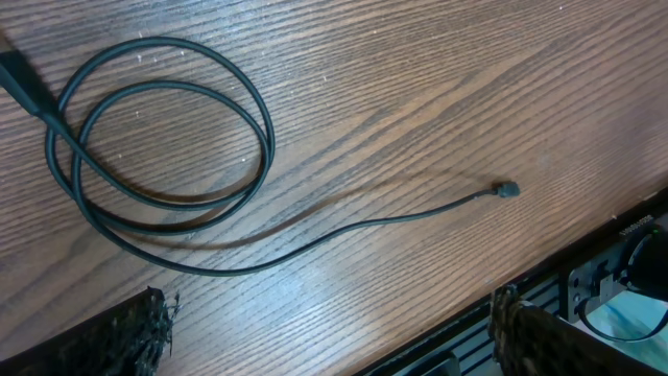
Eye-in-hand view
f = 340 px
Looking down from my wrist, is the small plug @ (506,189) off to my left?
Nope.
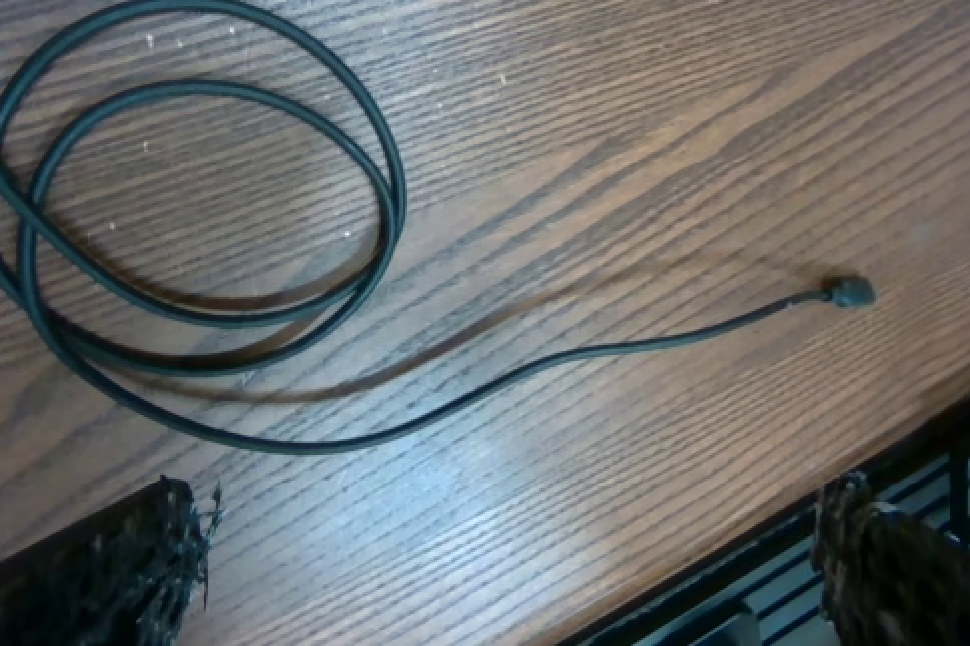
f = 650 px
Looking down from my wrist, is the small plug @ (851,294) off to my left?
Nope.
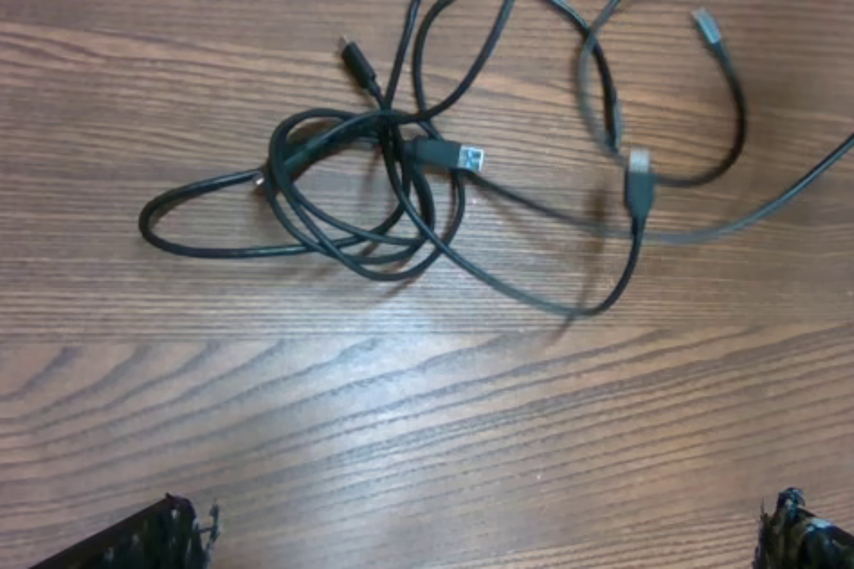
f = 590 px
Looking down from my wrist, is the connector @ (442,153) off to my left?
Yep.
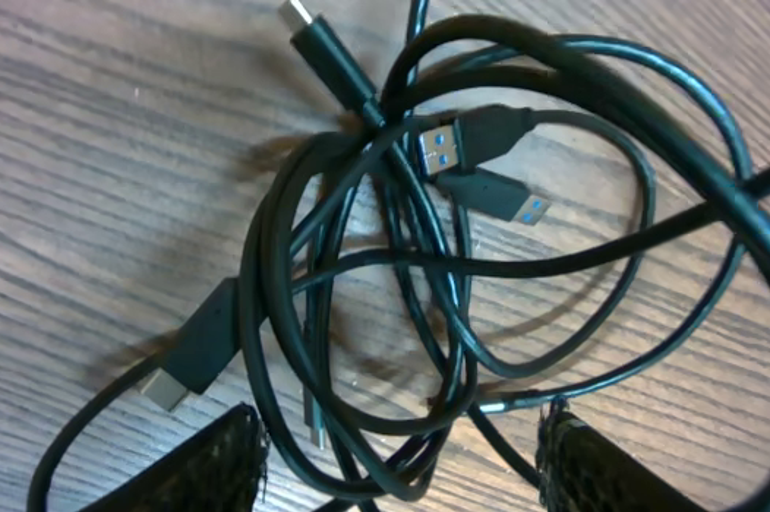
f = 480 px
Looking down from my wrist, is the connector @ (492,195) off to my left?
Nope.
